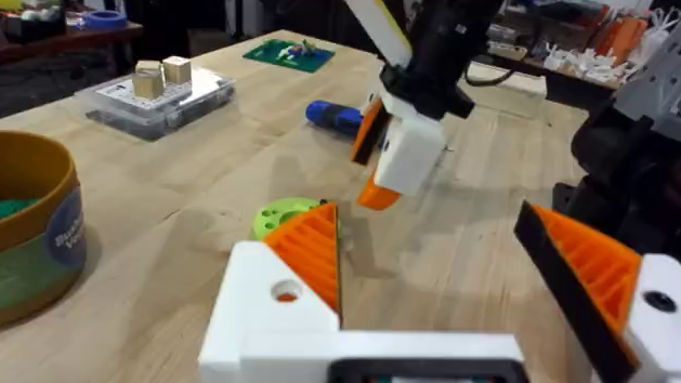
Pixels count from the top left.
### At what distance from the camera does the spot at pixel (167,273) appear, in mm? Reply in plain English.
About 350 millimeters from the camera.

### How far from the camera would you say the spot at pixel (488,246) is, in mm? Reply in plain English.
Estimated at 447 millimeters.

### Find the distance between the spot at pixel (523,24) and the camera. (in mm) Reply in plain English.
Estimated at 1973 millimeters.

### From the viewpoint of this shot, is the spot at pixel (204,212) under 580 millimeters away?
Yes

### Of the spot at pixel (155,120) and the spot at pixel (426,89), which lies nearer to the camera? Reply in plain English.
The spot at pixel (426,89) is in front.

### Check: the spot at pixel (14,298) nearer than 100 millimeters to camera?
No

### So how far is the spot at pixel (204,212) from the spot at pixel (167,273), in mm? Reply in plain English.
About 90 millimeters, straight-line.

